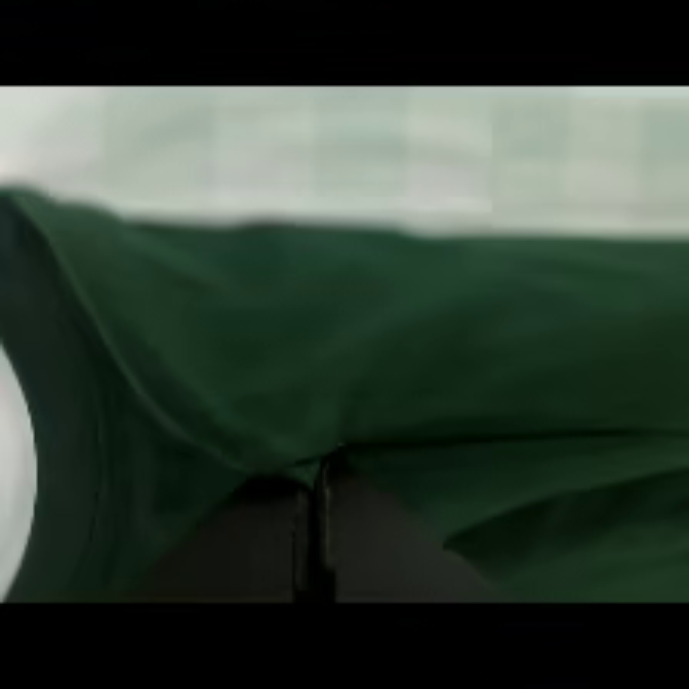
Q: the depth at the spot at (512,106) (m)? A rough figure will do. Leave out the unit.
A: 0.30
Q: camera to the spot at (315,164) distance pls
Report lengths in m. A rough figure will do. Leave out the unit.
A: 0.29
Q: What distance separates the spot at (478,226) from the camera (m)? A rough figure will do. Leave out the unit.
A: 0.32
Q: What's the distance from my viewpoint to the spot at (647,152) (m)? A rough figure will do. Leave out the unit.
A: 0.33
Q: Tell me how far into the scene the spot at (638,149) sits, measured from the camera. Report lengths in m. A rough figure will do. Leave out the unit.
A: 0.33
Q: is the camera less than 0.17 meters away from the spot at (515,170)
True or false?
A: False
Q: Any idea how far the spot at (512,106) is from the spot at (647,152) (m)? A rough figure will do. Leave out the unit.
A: 0.07
